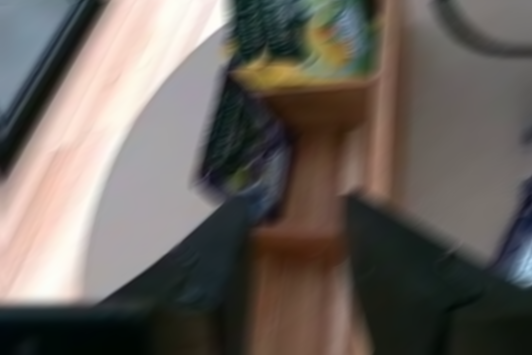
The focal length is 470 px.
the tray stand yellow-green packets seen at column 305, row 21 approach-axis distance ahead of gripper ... 0.160 meters
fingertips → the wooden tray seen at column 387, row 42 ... 0.153 meters
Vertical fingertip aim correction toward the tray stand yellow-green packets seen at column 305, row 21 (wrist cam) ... up
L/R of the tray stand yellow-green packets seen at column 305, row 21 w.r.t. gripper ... right
